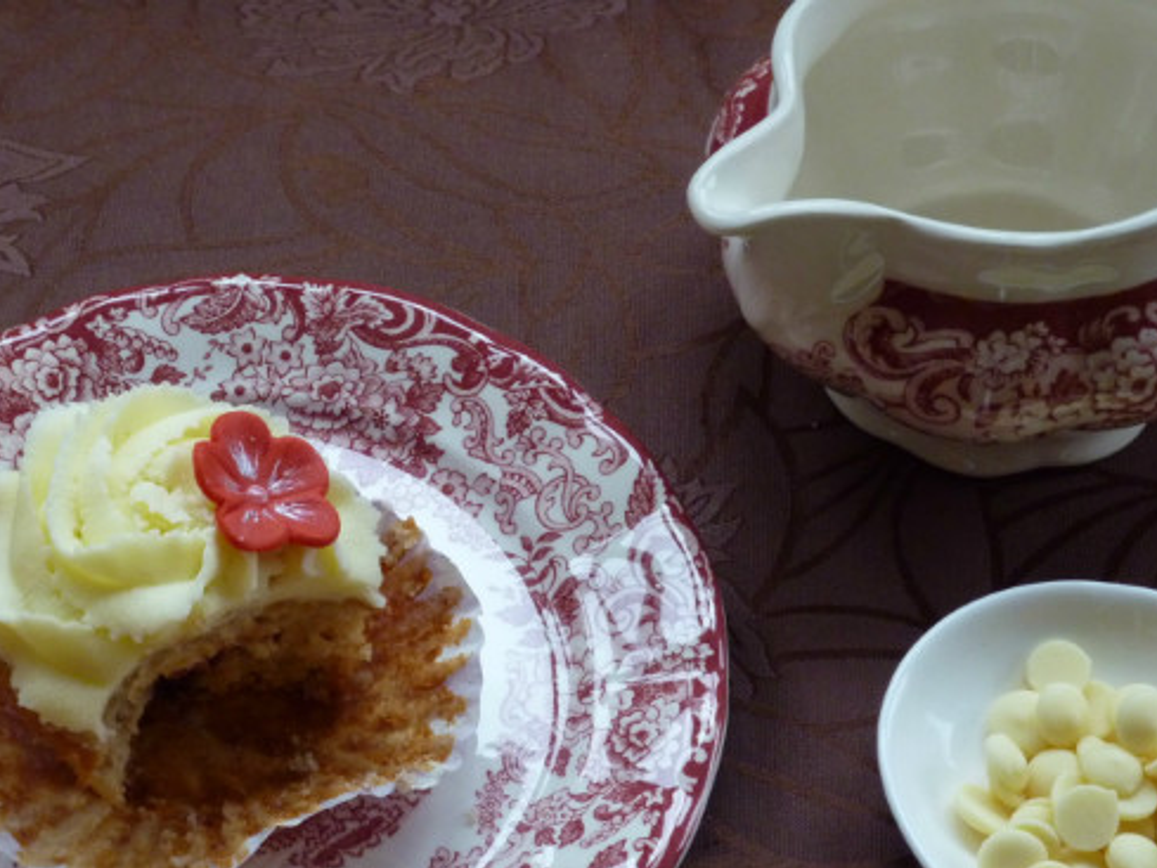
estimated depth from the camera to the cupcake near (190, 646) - 0.47m
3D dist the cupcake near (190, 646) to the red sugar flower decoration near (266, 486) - 0.03m
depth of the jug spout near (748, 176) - 0.46m
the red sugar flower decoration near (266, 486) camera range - 0.46m
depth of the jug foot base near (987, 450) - 0.50m
